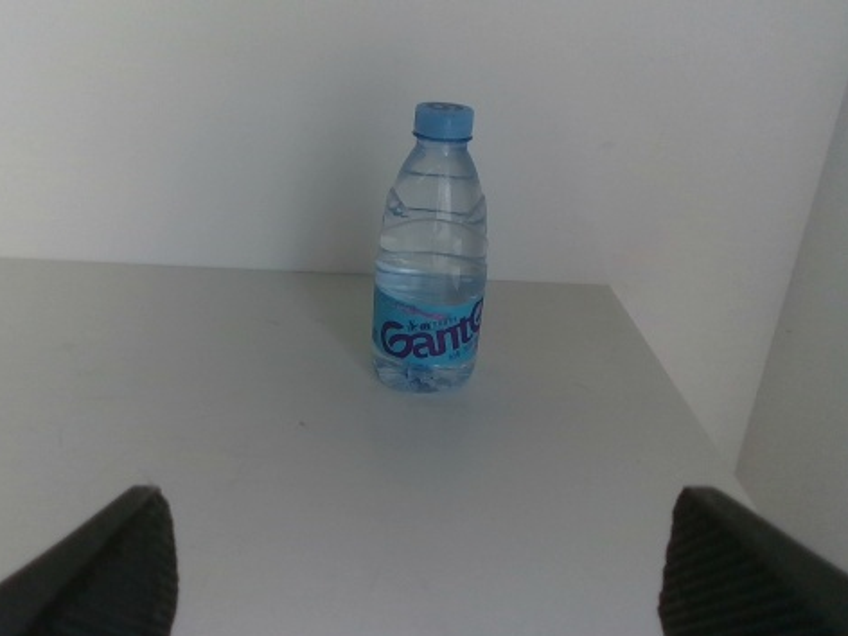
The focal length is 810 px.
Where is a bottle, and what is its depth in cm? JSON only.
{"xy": [432, 239], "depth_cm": 47.0}
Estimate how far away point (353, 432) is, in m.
0.47
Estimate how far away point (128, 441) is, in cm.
43.9
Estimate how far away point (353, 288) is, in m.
0.64
